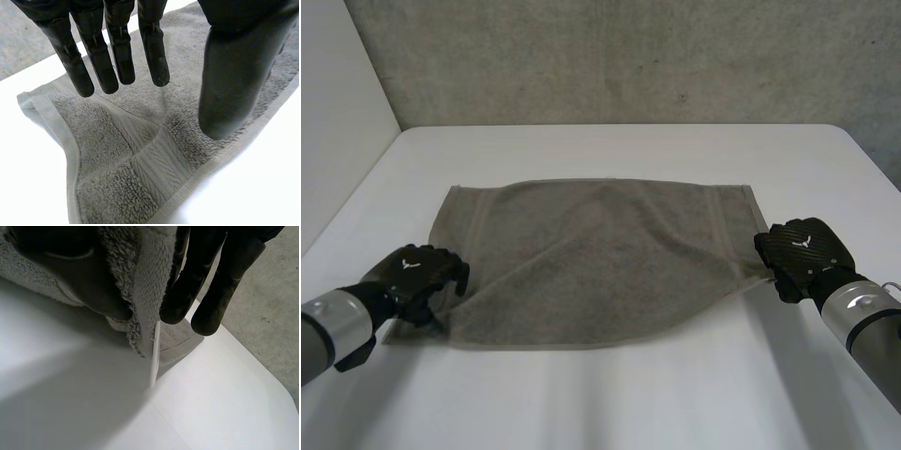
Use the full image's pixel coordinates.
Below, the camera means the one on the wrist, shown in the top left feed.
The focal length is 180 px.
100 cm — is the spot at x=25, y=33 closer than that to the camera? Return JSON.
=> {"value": true}
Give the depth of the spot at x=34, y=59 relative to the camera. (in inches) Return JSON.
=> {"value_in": 24}
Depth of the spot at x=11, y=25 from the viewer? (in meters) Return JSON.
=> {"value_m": 0.54}
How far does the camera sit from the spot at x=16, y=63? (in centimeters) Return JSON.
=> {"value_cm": 58}
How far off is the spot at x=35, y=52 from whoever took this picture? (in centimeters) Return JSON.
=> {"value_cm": 60}
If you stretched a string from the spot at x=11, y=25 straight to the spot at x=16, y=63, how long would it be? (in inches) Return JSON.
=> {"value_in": 4}
